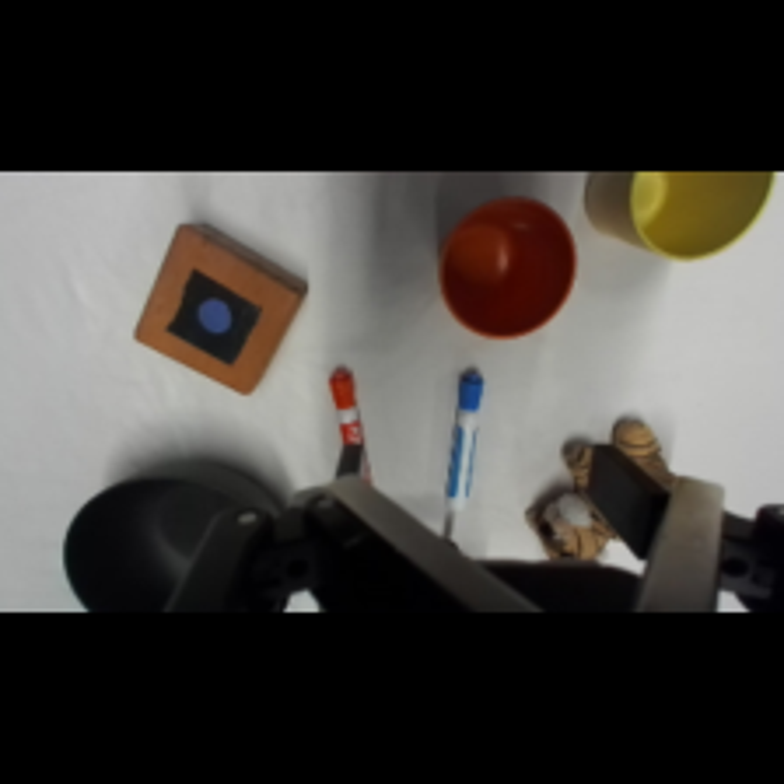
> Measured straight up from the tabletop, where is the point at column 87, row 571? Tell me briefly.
It's 1.7in up.
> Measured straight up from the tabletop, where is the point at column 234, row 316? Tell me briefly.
It's 1.5in up.
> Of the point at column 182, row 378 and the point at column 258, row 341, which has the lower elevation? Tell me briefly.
The point at column 182, row 378 is lower.
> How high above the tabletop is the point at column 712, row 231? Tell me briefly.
It's 2.2in up.
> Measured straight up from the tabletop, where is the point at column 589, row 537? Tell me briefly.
Its height is 1.2in.
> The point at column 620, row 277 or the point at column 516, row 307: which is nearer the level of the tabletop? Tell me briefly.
It's the point at column 620, row 277.
